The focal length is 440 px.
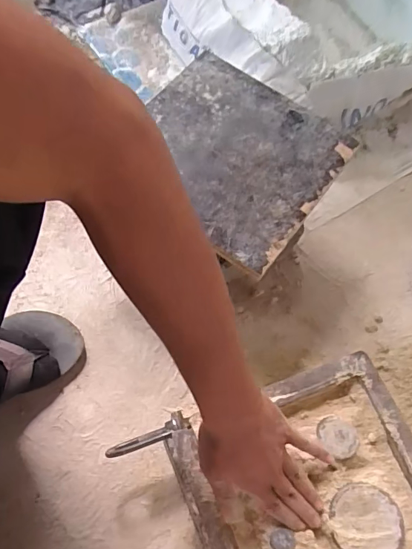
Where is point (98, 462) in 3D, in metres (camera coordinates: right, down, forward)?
(-0.140, 0.244, 0.536)

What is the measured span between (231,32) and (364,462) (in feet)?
2.115

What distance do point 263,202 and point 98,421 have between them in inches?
13.73

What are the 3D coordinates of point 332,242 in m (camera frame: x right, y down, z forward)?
(0.195, -0.046, 0.717)

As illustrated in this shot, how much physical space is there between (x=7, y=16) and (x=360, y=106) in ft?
2.300

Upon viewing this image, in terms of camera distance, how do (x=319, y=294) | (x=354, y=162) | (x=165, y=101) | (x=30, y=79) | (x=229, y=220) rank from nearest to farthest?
(x=30, y=79) → (x=229, y=220) → (x=165, y=101) → (x=319, y=294) → (x=354, y=162)

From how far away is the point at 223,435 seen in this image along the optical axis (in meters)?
0.374

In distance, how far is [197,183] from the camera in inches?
20.56

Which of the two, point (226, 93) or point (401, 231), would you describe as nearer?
point (226, 93)

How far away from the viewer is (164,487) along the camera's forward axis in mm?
536

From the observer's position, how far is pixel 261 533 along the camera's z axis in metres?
0.429

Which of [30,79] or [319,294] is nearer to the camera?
[30,79]

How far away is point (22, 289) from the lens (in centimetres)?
61.1

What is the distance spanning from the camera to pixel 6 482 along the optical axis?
0.514 metres

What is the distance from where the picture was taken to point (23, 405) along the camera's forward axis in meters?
0.548

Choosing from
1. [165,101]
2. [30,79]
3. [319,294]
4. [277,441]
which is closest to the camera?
[30,79]

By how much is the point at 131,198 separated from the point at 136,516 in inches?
17.69

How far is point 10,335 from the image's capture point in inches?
21.77

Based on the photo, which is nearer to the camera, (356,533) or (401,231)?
(356,533)

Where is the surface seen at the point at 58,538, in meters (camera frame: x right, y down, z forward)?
(-0.182, 0.325, 0.498)

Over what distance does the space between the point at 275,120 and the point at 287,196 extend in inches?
4.54

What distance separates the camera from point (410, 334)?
66.4 centimetres

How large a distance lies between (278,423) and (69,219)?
17.99 inches
